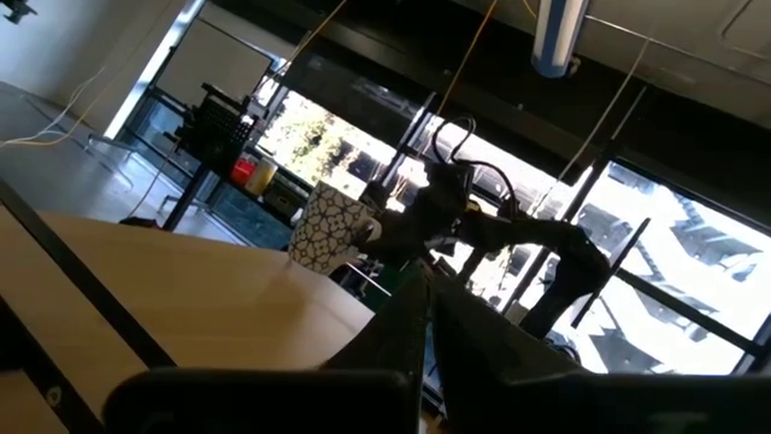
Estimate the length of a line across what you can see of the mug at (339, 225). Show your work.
True size ≈ 10.2 cm
Edges: (314, 271), (354, 200)
Size in pixels = √((354 − 314)² + (271 − 200)²) = 81 px
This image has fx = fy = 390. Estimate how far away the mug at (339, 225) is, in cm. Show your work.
Distance = focal length × true size ÷ size in pixels = 390 × 10.2 ÷ 81 = 49.1 cm
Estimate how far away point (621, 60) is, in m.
2.777
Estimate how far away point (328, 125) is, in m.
3.581
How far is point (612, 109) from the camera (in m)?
2.900
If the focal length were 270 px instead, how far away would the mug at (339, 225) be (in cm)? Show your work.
Distance = focal length × true size ÷ size in pixels = 270 × 10.2 ÷ 81 = 34.0 cm
